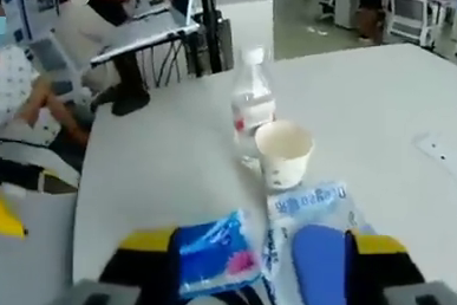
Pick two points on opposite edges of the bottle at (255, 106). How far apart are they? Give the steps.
Actual size ≈ 5.3 cm
Edge pixels: (232, 106), (274, 106)
Size in the image = 274 − 232 = 42 px
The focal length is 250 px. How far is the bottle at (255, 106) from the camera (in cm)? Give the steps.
Depth = focal length × actual size / size in the image = 250 × 5.3 / 42 = 31.5 cm
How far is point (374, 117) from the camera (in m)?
0.457
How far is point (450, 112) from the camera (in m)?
0.459
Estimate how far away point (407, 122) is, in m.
0.438
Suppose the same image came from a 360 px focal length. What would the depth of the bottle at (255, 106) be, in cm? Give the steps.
Depth = focal length × actual size / size in the image = 360 × 5.3 / 42 = 45.4 cm
